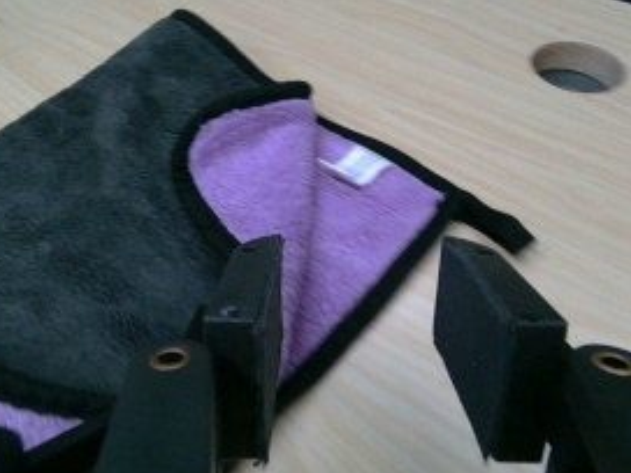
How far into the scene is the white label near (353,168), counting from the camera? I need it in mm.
Approximately 228 millimetres.
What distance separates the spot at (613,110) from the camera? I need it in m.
Approximately 0.258 metres.
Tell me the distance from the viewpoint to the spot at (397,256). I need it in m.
Approximately 0.199 metres.
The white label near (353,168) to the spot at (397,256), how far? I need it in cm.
Approximately 5.1 centimetres.
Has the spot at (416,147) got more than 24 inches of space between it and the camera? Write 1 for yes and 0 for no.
0
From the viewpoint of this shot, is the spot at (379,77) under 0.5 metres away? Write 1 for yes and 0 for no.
1
